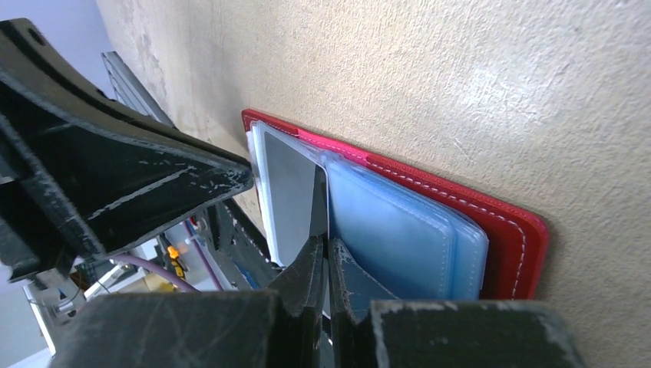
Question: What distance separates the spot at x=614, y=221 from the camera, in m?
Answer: 0.066 metres

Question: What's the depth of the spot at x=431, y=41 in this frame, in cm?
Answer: 8.3 centimetres

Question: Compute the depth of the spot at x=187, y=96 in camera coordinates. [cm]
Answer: 26.7 centimetres

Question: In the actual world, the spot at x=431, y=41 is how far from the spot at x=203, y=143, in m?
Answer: 0.132 metres

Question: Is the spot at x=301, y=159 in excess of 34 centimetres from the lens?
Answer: nope

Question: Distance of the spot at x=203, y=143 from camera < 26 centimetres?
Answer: yep

